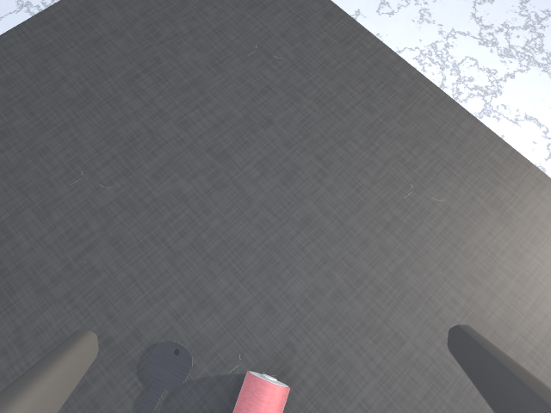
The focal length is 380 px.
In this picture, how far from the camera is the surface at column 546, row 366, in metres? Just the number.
0.234

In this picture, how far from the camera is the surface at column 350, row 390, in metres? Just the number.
0.226

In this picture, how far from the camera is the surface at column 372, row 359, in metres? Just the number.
0.232

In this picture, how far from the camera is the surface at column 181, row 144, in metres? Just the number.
0.273

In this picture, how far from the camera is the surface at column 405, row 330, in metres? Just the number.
0.238

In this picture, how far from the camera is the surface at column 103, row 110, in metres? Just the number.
0.280

